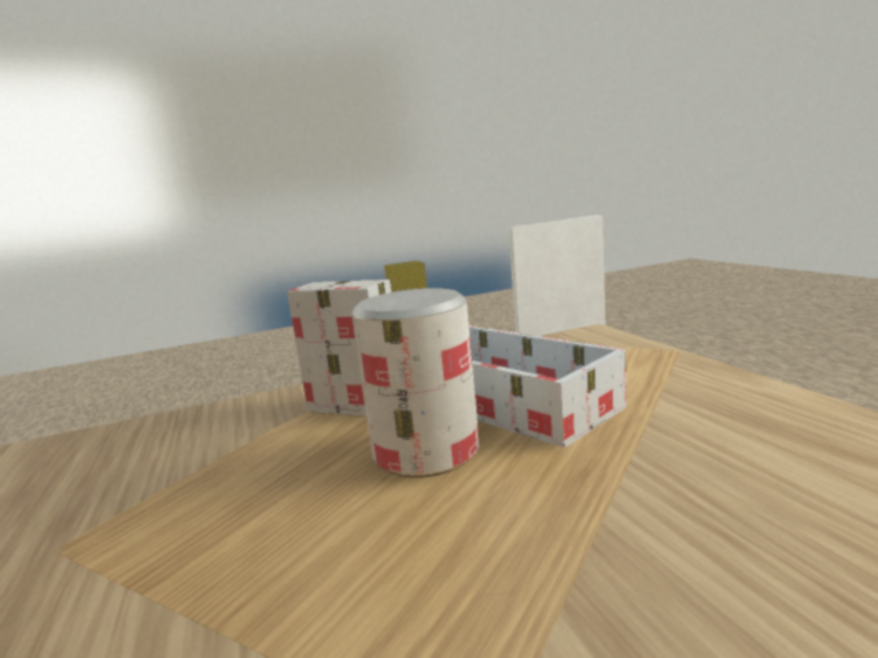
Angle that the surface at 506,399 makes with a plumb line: 0 degrees
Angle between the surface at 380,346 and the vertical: 0 degrees
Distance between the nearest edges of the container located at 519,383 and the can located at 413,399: 2.4 cm
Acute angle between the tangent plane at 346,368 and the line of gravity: 0 degrees
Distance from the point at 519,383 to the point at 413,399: 8.9 cm
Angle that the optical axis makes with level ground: 14 degrees
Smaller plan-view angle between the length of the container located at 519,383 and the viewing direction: 42 degrees
